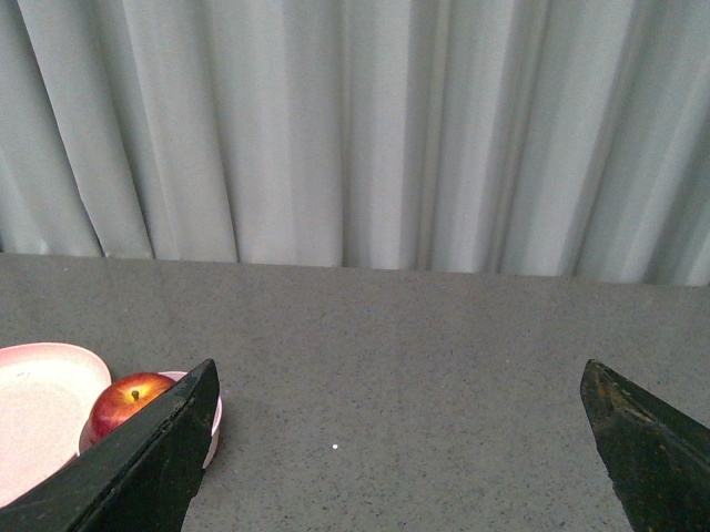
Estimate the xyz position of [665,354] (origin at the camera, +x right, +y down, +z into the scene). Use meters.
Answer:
(0.383, 0.103, 0.542)

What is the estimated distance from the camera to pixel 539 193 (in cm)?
67.4

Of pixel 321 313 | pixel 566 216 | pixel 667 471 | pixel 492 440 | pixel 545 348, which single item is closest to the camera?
pixel 667 471

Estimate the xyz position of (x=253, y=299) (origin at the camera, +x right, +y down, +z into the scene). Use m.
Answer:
(-0.147, 0.041, 0.636)

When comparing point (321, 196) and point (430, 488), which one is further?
point (321, 196)

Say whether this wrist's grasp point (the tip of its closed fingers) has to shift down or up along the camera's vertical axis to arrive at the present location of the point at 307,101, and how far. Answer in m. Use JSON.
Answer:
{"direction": "up", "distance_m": 0.252}

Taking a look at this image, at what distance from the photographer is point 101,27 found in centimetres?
57.5

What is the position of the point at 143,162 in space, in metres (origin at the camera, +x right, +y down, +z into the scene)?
(-0.319, -0.164, 0.660)

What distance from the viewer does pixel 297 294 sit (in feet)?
2.133

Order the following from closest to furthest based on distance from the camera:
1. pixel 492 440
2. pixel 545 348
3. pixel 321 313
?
pixel 492 440, pixel 545 348, pixel 321 313

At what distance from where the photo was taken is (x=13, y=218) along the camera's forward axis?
0.718 meters

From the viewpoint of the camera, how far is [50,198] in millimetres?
682

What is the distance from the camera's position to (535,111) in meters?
0.636

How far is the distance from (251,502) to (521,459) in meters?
0.248

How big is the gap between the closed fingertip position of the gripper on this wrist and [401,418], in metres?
0.376

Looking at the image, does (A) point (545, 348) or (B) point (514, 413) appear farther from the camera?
(A) point (545, 348)

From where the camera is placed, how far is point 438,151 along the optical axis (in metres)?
0.672

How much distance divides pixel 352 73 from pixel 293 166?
15.2 cm

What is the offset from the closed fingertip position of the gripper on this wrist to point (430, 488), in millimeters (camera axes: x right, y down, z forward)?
(58, 168, 286)

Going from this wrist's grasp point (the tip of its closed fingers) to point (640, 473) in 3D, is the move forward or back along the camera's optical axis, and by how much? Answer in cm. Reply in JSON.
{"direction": "back", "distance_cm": 1.9}

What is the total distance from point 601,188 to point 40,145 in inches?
33.29

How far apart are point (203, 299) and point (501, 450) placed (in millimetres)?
439

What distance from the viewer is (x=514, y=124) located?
0.636 meters

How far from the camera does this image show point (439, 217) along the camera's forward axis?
0.728 metres

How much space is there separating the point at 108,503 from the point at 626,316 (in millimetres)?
684

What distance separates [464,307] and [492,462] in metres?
0.250

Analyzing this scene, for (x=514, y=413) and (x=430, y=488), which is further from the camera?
(x=514, y=413)
